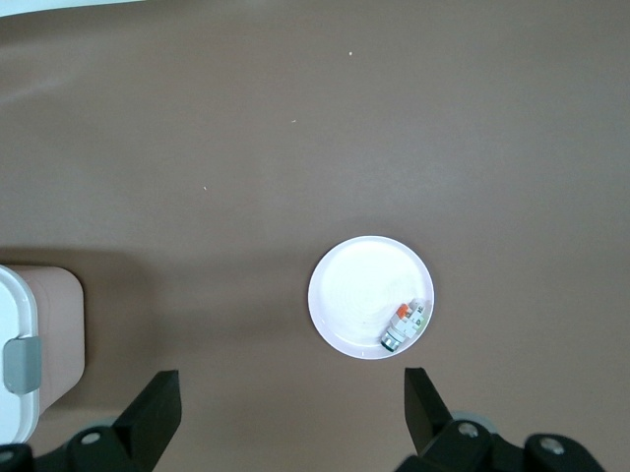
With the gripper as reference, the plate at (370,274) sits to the right.
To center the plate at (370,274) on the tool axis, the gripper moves 9.4 cm right and 4.3 cm down.
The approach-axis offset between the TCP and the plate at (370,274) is 40.3 cm.
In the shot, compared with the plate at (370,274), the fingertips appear lower.
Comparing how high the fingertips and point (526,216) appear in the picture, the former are lower.
